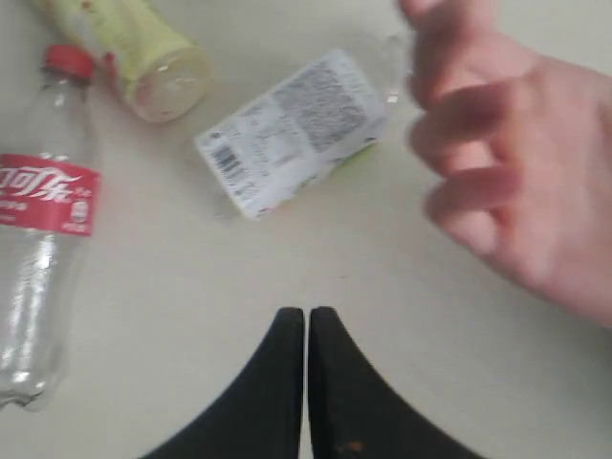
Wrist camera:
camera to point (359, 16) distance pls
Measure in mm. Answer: I'd estimate 361 millimeters.
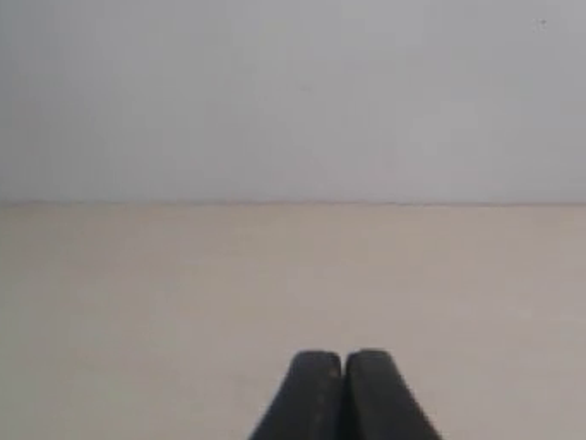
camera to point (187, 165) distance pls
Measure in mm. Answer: I'd estimate 910 millimeters.
